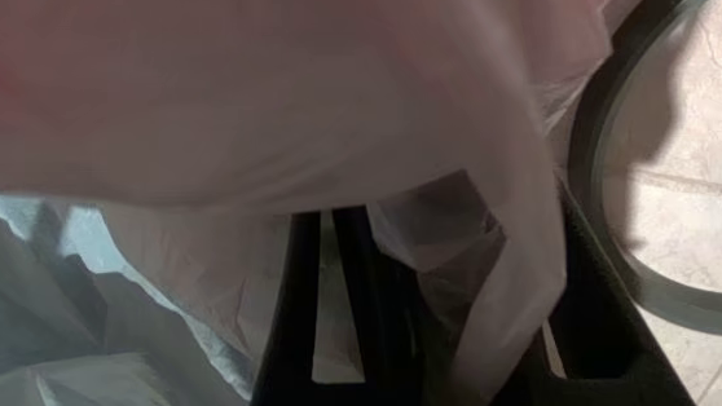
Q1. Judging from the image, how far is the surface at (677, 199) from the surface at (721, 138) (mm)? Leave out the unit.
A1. 40

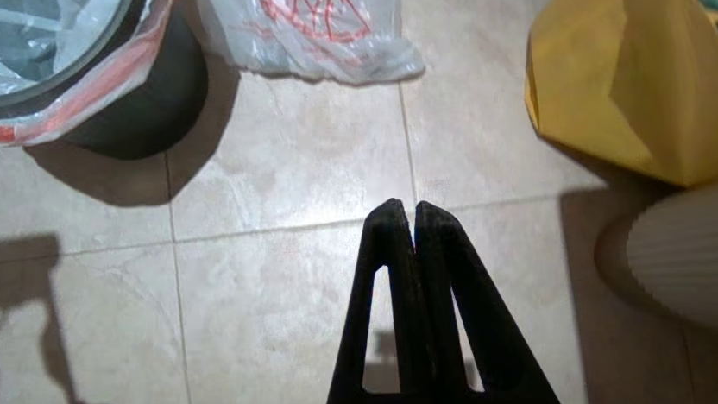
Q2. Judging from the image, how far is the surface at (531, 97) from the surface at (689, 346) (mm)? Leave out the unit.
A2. 362

